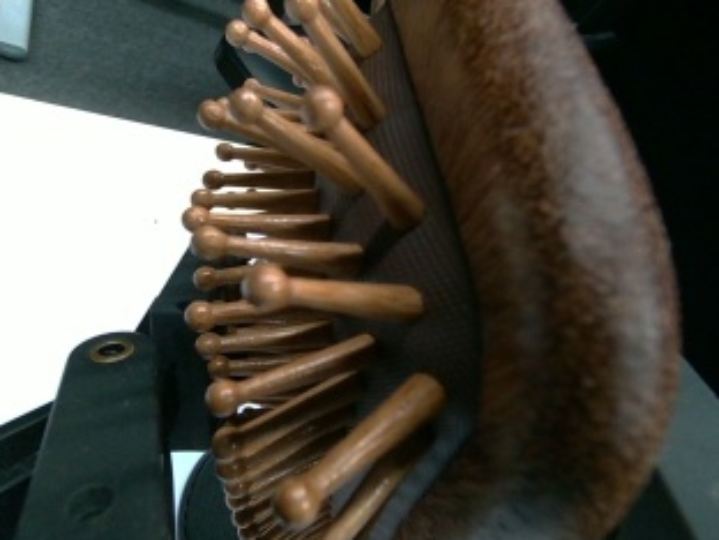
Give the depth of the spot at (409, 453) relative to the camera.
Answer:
around 2.6 inches
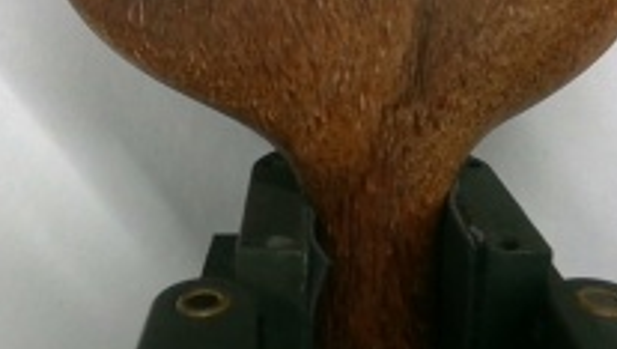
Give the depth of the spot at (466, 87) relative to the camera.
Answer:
around 2.5 inches
